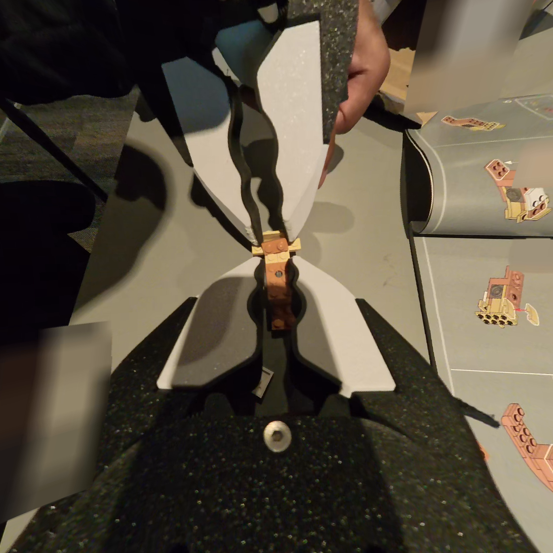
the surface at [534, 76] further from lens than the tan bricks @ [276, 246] Yes
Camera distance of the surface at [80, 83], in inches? 7.5 inches
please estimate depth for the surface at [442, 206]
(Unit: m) 0.148 metres
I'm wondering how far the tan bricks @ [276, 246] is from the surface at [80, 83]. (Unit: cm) 21.8 centimetres
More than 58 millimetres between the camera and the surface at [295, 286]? Yes
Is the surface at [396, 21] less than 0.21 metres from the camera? No
